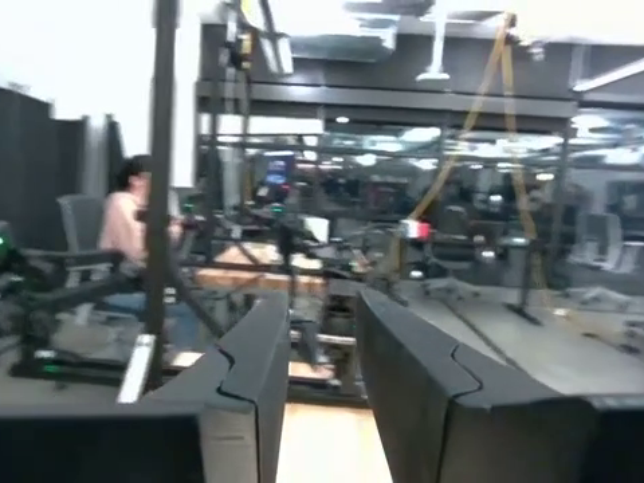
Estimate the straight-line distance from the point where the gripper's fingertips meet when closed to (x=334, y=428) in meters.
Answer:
0.688

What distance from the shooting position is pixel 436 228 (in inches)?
189.00

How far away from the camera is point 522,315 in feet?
15.274

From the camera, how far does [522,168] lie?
4.841 meters

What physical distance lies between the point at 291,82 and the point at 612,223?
12.385ft

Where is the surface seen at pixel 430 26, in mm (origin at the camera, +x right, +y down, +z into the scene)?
(1140, -2288, 4695)

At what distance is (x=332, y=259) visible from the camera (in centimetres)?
71.5

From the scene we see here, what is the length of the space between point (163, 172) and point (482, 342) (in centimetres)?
355.5

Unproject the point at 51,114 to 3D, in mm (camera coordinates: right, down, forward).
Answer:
(-1981, -930, 3034)

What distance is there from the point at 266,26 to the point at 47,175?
2.130 m

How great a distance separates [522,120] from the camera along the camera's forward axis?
4.798 m

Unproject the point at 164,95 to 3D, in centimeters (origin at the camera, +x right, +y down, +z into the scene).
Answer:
(-27.2, -25.1, 73.1)

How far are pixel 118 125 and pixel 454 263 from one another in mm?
3687

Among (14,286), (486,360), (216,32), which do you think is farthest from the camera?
(216,32)

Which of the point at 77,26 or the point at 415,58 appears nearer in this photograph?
the point at 77,26

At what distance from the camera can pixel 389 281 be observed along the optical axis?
3.253 ft

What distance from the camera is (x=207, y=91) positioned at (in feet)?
13.364

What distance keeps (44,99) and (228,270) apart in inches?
87.10

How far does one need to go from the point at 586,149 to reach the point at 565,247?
1062 millimetres

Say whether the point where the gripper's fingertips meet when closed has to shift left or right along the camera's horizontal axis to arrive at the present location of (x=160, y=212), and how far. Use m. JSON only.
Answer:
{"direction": "left", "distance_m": 0.287}

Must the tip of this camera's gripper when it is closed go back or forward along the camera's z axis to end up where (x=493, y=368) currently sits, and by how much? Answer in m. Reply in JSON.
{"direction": "back", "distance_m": 0.042}

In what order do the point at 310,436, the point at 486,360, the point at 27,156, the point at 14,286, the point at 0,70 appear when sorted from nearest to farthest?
the point at 486,360 < the point at 310,436 < the point at 14,286 < the point at 0,70 < the point at 27,156

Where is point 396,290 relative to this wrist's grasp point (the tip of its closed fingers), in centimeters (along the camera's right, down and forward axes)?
(17.0, 9.7, 93.3)

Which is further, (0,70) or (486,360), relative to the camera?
(0,70)

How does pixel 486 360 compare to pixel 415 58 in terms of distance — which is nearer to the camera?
pixel 486 360

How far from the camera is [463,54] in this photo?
186.64 inches

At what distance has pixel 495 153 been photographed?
4845 millimetres
